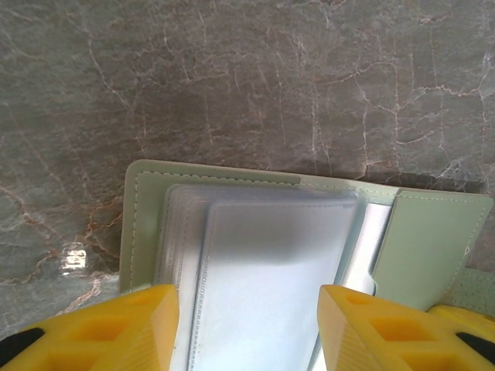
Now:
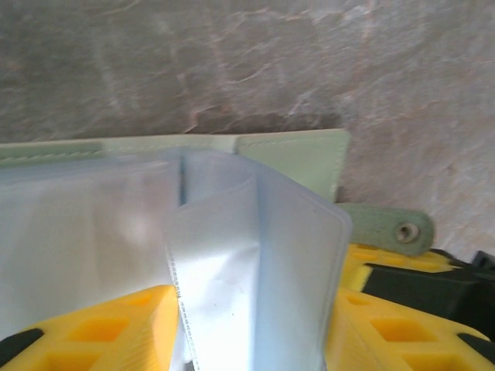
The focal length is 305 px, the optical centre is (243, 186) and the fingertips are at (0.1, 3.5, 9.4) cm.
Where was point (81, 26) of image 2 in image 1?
[310, 91]
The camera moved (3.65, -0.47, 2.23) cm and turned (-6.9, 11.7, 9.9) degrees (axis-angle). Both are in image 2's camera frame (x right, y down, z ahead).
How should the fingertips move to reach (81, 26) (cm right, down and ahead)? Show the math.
Match in image 1: (310, 91)
Lens distortion: small
With the camera's turn undone = (310, 91) rotated by (6.9, -11.7, -9.9) degrees = (228, 46)
Shift in x = 228 - 81 = 147 px
Pixels from centre = 228 - 243 = -15 px
Depth = (focal length * move right - pixels from centre * move ahead) / shift = (305 * 3.65 - (-15) * 2.23) / 147 = (1113.25 - (-33.45)) / 147 = 1146.7 / 147 = 7.8 cm
Right of the camera = (x - centre x) * depth / focal length = (81 - 243) * 7.8 / 305 = -4.1 cm
Down from the camera = (y - centre y) * depth / focal length = (26 - 186) * 7.8 / 305 = -4.1 cm
From the fingertips = (right, down, depth) - fingertips = (-4.1, -4.1, 7.8) - (0.1, 3.5, 9.4) = (-4.2, -7.6, -1.6) cm
Would the fingertips close on that exact spot? no
